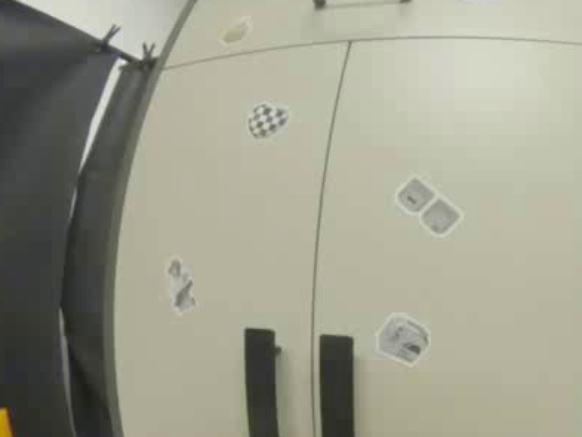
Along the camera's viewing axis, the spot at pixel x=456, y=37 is 46.2cm out.
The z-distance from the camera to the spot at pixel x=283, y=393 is 43.7cm.
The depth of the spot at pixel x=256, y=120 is 51.9cm.
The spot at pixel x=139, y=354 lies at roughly 50.9cm from the camera.
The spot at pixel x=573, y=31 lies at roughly 41.2cm from the camera.
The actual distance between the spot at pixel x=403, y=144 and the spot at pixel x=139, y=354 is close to 37.8cm.
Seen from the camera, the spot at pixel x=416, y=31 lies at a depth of 48.1cm.
